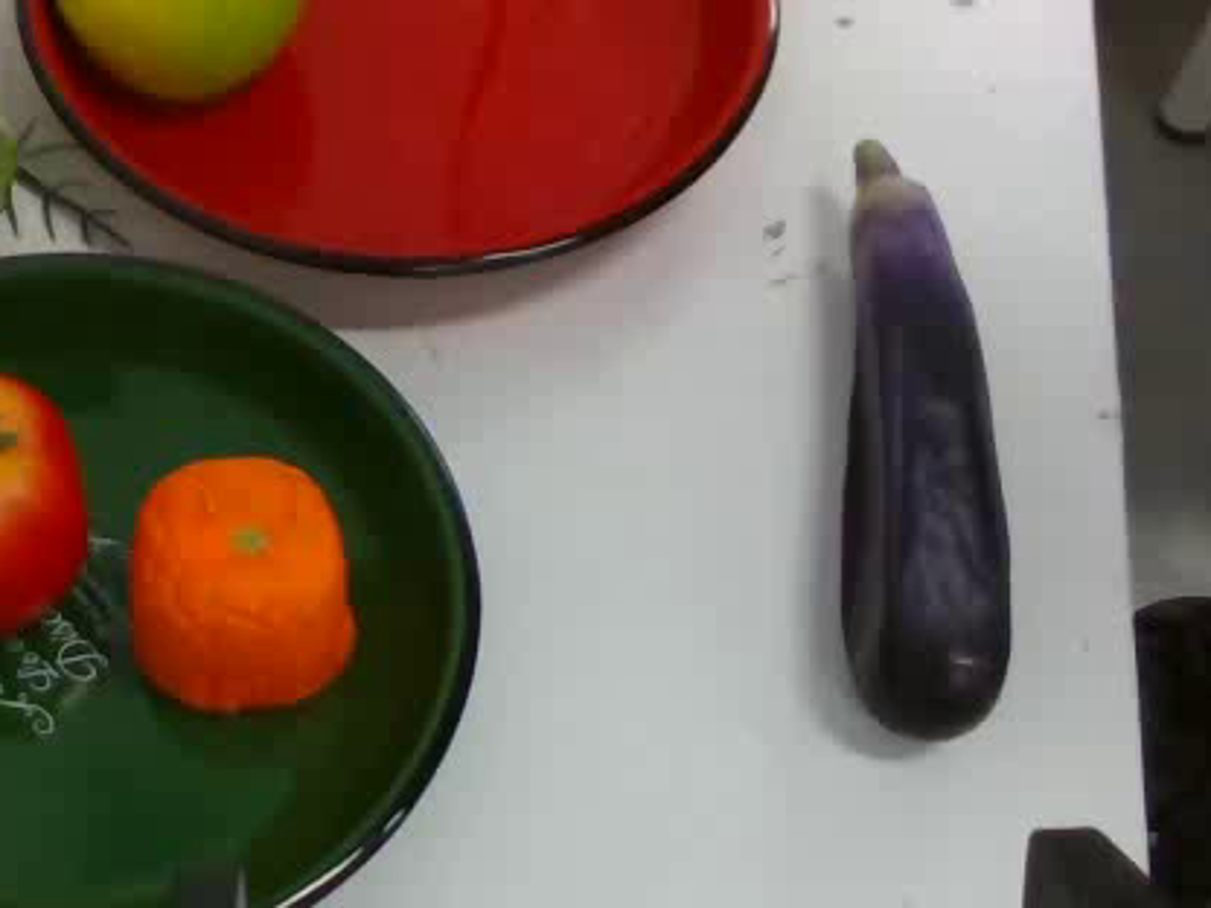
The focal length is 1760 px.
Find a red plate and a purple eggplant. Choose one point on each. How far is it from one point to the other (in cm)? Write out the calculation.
Red plate: at (423, 138), depth ≈ 57.1 cm
Purple eggplant: at (921, 496), depth ≈ 47.4 cm
Offset across the image ≈ 18.1 cm
Depth offset = 57.1 − 47.4 = 9.7 cm
Distance = √(offset across the image² + depth offset²) = √(18.1² + 9.7²) = 20.5 cm
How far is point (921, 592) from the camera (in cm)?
46.2
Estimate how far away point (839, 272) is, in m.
0.556
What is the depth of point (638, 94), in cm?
57.6
